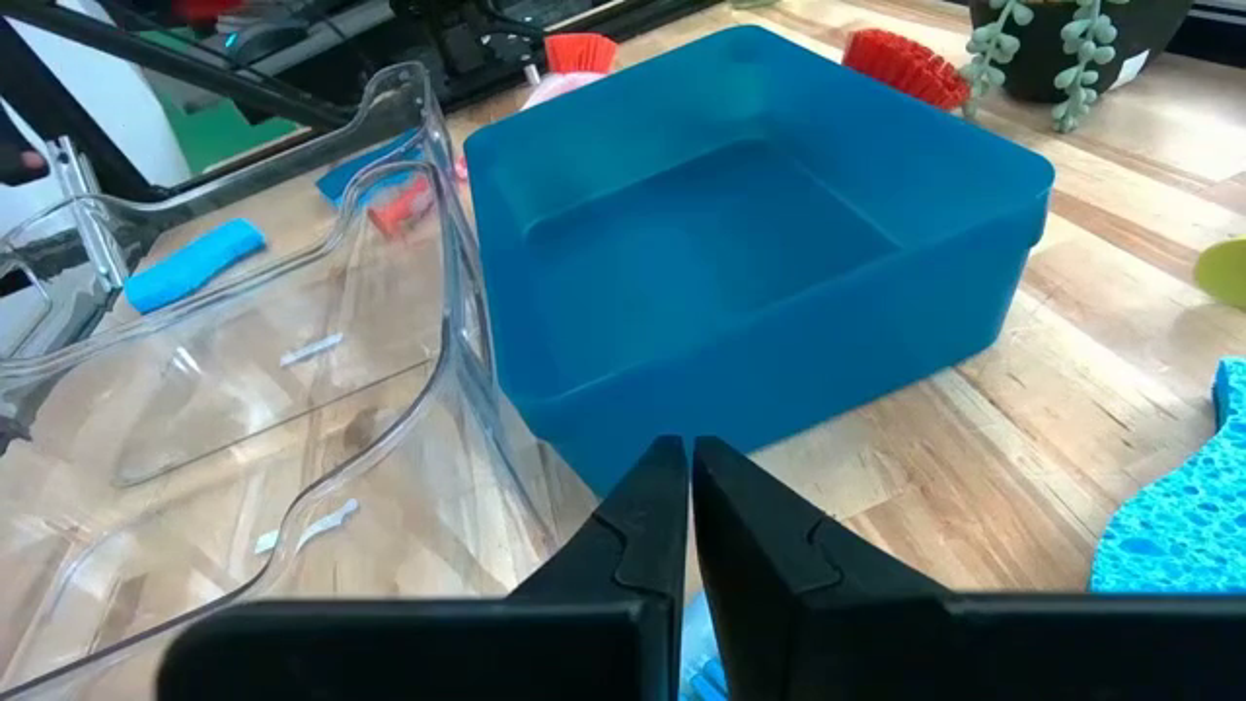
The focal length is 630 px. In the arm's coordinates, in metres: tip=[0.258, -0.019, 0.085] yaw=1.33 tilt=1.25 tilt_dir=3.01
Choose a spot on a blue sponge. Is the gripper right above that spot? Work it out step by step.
Blue sponge: at (1174, 536)
Spot straight below the gripper: (790, 687)
Error right in the image ≈ 0.106 m
Error up in the image ≈ 0.022 m
Image right, in the arm's axes = (cos(yaw), sin(yaw)) = (cos(1.33), sin(1.33)) = (0.238, 0.971)
Image up, in the arm's axes = (-sin(yaw), cos(yaw)) = (-0.971, 0.238)
Move = error right × image right + error up × image up = 0.106 × (0.238, 0.971) + 0.022 × (-0.971, 0.238) = (0.004, 0.108) m
Goal = tip + move = (0.258, -0.019) + (0.004, 0.108) = (0.262, 0.089) m
Distance to move = √(0.004² + 0.108²) = 0.108 m
Lined up (within 0.02 m)? 0.108 ≥ 0.02, so no
